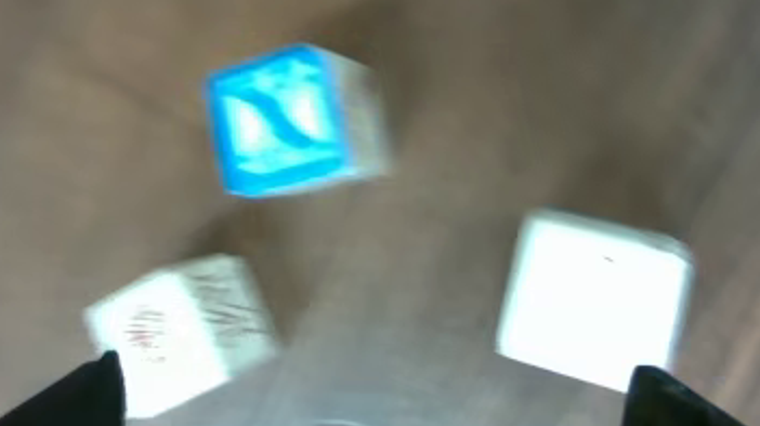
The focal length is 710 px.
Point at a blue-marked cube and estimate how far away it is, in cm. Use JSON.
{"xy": [295, 100], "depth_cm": 16.4}
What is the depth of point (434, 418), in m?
0.180
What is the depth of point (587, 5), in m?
0.171
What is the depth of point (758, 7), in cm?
15.8
